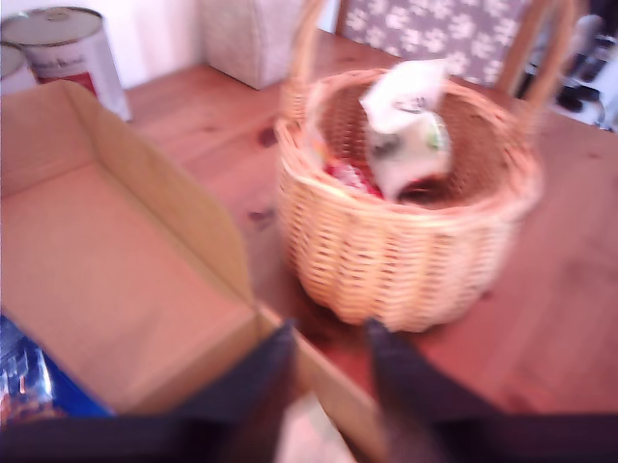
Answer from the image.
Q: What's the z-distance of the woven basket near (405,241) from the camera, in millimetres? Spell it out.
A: Two hundred fifty-eight millimetres.
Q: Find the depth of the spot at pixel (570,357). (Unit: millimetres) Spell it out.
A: Three hundred thirty-two millimetres.
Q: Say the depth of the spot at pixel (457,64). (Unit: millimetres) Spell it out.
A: Six hundred forty-nine millimetres.
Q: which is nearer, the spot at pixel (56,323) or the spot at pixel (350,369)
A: The spot at pixel (56,323).
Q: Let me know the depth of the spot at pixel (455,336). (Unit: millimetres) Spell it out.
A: Three hundred forty-one millimetres.
